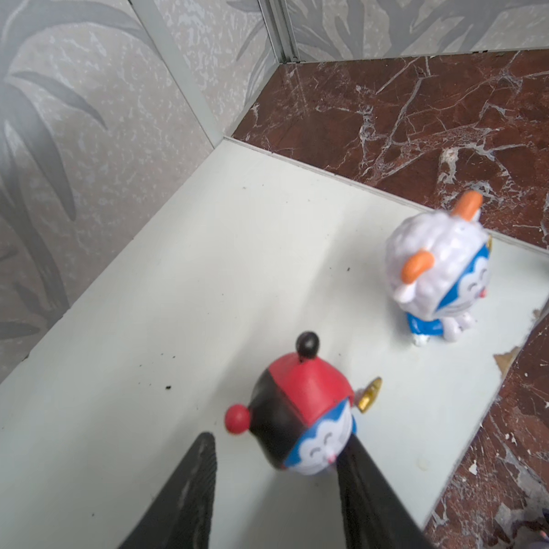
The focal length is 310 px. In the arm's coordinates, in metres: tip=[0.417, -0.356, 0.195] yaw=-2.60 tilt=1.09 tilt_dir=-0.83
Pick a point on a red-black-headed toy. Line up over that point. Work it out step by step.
Red-black-headed toy: pixel (298, 418)
Where the gripper would land: (274, 451)
Offset right in the image ≈ 0.014 m
Offset up in the image ≈ 0.004 m
Image right, in the arm's axes = (cos(yaw), sin(yaw)) = (cos(-2.60), sin(-2.60)) = (-0.857, -0.516)
Image up, in the arm's axes = (-sin(yaw), cos(yaw)) = (0.516, -0.857)
Move = offset right · image right + offset up · image up = 0.014 · (-0.857, -0.516) + 0.004 · (0.516, -0.857) = (-0.010, -0.011) m
New position = tip + move = (0.417, -0.356) + (-0.010, -0.011) = (0.407, -0.367) m
Distance to move = √((-0.010)² + (-0.011)²) = 0.015 m
Lined up already (within 0.02 m)? 0.015 < 0.02, so yes
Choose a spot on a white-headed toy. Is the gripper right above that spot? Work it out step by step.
White-headed toy: pixel (438, 248)
Where the gripper would land: (274, 451)
Offset right in the image ≈ 0.056 m
Offset up in the image ≈ 0.040 m
Image right, in the arm's axes = (cos(yaw), sin(yaw)) = (cos(-2.60), sin(-2.60)) = (-0.857, -0.516)
Image up, in the arm's axes = (-sin(yaw), cos(yaw)) = (0.516, -0.857)
Move = offset right · image right + offset up · image up = 0.056 · (-0.857, -0.516) + 0.040 · (0.516, -0.857) = (-0.027, -0.063) m
New position = tip + move = (0.417, -0.356) + (-0.027, -0.063) = (0.390, -0.419) m
Distance to move = √((-0.027)² + (-0.063)²) = 0.069 m
Lined up (within 0.02 m)? 0.069 ≥ 0.02, so no
